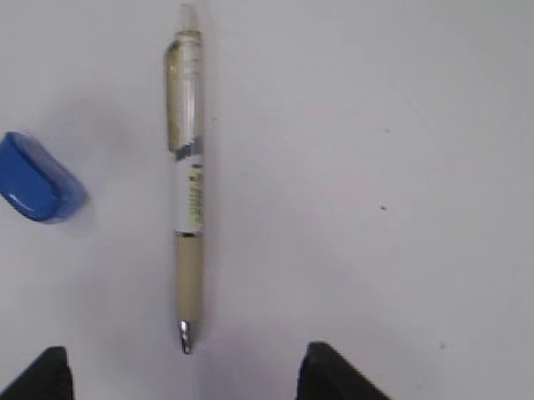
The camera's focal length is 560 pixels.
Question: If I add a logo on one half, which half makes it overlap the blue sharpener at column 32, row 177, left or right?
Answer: left

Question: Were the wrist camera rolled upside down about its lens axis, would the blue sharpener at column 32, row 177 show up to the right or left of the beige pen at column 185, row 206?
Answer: right

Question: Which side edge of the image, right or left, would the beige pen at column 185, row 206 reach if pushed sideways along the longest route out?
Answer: right

